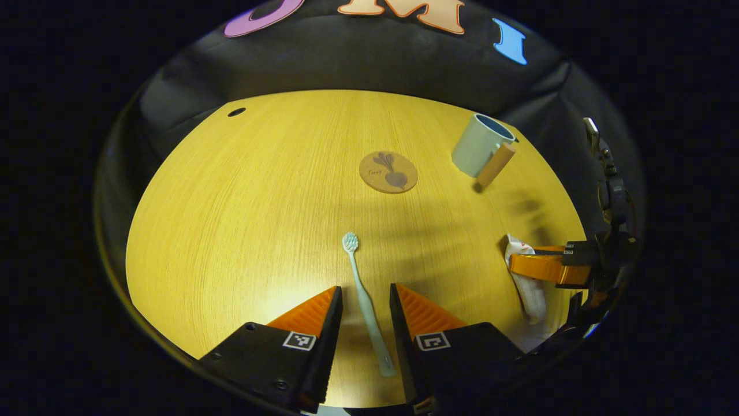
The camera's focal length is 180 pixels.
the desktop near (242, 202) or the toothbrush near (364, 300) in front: toothbrush
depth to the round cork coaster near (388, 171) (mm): 252
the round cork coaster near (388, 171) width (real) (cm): 8.4
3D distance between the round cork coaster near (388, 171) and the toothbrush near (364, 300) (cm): 18.8
